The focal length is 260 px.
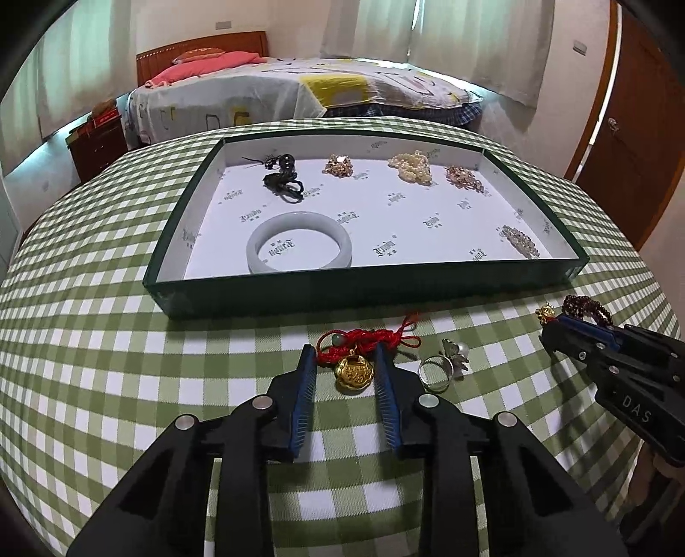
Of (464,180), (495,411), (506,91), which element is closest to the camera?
(495,411)

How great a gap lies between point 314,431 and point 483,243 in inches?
7.49

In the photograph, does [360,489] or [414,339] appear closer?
[360,489]

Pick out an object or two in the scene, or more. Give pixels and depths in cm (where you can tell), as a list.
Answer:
- pearl ring [463,351]
- gold lock pendant [351,375]: 12.0 cm
- white bangle [300,218]
- green tray [368,296]: 14.0 cm
- red cord [373,339]

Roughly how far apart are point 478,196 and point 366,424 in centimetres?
25.8

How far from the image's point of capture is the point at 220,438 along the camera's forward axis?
0.201ft

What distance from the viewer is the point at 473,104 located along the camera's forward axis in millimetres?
1111

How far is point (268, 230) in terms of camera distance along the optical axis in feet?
0.58

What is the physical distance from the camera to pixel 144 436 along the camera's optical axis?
8.7 cm

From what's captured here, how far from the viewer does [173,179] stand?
24.0cm

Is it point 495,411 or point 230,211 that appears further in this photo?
point 230,211

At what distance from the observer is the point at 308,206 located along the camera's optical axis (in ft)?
0.68

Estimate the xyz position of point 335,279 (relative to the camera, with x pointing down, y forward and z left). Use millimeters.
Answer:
(-3, 123, 5)

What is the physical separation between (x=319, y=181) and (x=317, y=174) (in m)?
0.01

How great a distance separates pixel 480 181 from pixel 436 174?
0.179 feet

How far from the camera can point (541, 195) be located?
305 mm

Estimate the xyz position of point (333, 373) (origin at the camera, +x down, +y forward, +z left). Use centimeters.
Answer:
(4.3, 12.4, 0.6)

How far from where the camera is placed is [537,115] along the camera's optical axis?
3.353 feet
